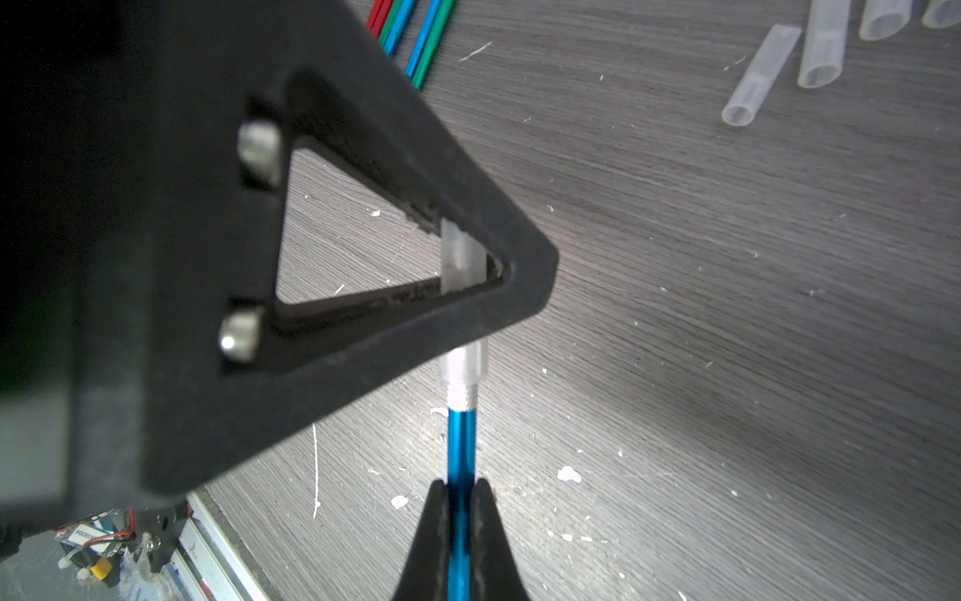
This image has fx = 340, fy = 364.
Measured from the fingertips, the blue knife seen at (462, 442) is 0.026 metres away.
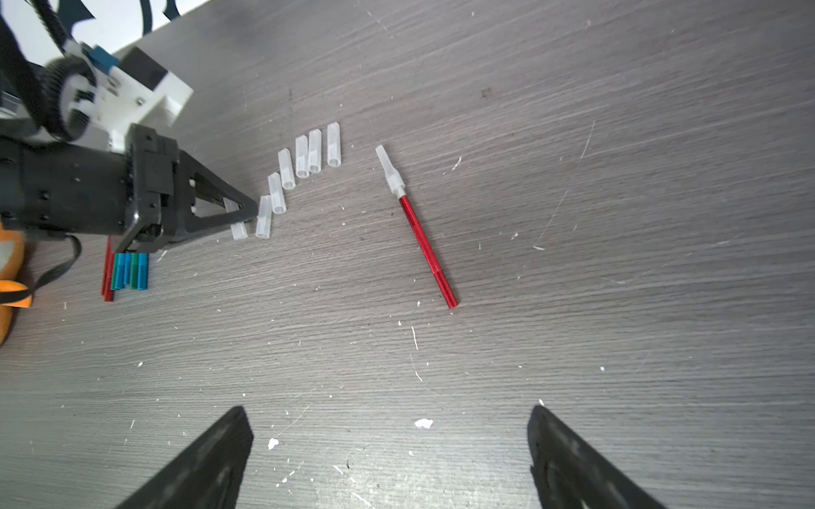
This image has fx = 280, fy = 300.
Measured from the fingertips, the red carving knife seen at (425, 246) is 0.147 metres away.
